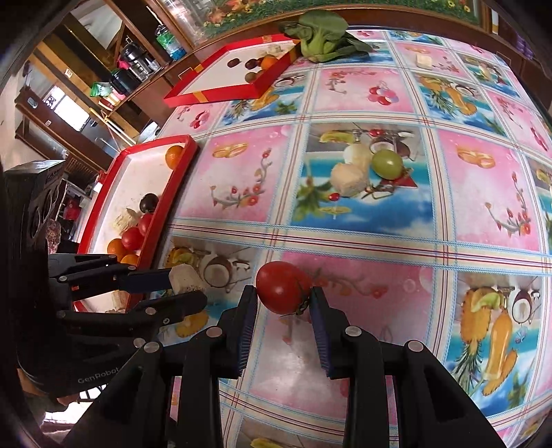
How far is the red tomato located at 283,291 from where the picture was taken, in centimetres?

11.0

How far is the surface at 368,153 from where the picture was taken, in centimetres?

18.0

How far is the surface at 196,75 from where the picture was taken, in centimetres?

38.0

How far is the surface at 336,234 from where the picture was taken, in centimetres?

16.5

